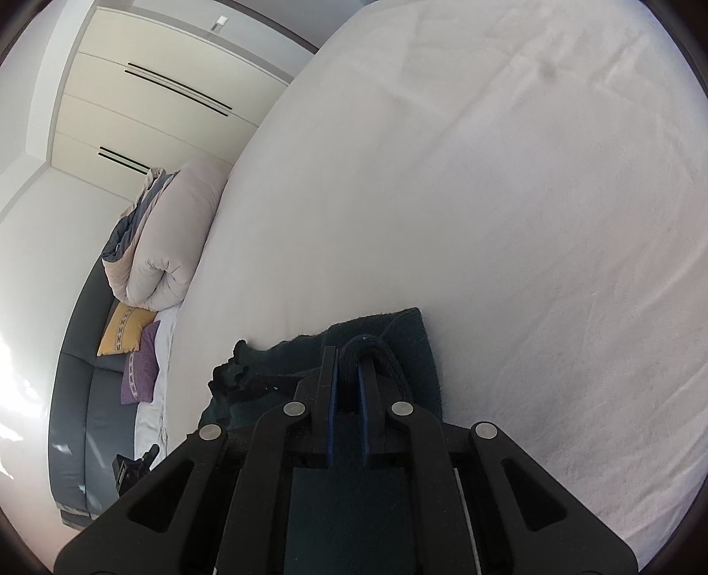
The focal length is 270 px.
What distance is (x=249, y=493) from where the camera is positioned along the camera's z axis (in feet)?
0.15

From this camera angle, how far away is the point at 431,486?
0.05 m

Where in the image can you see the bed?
(509, 221)

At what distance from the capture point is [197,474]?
5.0 cm

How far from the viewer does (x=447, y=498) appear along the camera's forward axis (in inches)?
1.84

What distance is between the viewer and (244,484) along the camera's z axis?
0.163 feet

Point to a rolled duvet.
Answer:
(164, 248)

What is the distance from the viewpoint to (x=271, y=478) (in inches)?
2.08

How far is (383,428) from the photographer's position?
0.08 meters
